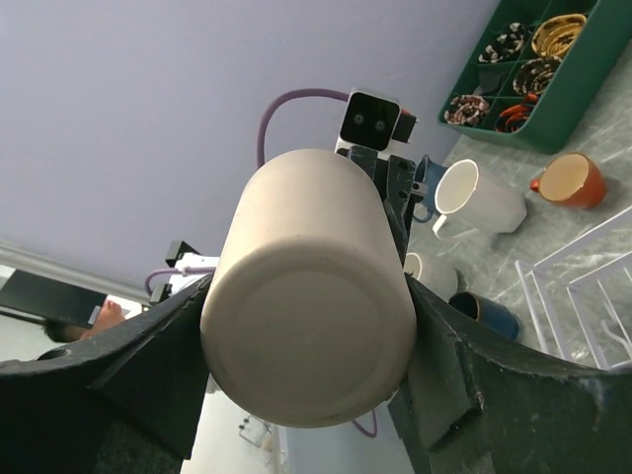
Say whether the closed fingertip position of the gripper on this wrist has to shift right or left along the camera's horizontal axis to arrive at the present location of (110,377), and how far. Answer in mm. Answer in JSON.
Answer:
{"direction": "left", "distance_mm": 34}

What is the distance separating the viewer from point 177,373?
4.03 inches

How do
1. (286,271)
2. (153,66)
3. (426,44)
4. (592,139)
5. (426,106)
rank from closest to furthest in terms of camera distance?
(286,271)
(592,139)
(153,66)
(426,44)
(426,106)

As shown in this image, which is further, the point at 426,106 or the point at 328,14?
the point at 426,106

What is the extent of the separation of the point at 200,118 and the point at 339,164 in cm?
63.9

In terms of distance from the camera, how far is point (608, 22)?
0.48 m

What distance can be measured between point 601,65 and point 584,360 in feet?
1.25

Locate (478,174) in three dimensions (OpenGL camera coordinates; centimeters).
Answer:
(20.4, 8.0, -50.9)

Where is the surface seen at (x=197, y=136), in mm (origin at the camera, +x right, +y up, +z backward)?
(-241, 187, -736)

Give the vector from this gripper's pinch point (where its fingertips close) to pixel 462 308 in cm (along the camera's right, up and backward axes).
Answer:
(19.3, -8.1, -37.2)

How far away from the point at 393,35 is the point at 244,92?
29.7 centimetres

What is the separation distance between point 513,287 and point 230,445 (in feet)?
8.12

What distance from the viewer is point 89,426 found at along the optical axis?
6.6 centimetres

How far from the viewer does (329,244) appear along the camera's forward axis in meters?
0.10

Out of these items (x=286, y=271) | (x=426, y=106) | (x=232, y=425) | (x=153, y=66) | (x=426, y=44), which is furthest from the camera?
(x=232, y=425)

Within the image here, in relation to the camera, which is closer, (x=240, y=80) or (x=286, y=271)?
(x=286, y=271)

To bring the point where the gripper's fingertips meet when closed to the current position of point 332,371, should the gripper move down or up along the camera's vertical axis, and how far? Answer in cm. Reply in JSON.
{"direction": "down", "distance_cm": 2.0}

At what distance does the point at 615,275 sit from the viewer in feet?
1.38

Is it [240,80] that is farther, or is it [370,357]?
[240,80]

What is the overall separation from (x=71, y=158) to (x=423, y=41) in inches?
27.37

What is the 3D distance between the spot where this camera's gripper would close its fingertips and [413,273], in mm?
516

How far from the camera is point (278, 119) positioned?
753mm

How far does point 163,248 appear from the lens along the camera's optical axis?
2.695 ft

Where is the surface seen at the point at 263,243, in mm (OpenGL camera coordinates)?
(-16, -2, -100)

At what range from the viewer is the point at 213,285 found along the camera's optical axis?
0.341 feet

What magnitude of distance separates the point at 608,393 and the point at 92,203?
0.87 m

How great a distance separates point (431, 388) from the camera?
10.3 centimetres
